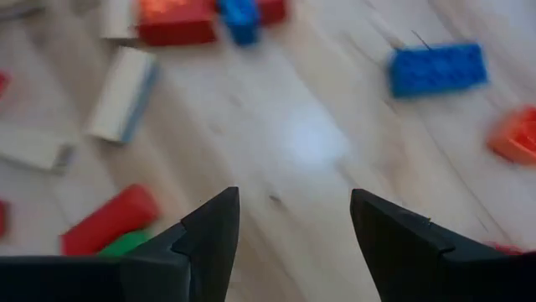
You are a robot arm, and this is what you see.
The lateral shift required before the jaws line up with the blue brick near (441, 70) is 112 mm to the right.
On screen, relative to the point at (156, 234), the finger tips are higher.
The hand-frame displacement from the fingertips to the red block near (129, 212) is 111 mm to the left, 49 mm down and 65 mm forward.
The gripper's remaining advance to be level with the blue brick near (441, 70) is 111 mm.
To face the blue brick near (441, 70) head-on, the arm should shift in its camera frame up.
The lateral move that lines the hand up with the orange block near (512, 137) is 160 mm to the right.
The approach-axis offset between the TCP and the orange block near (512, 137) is 89 mm.
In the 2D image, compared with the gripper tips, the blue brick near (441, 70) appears higher.
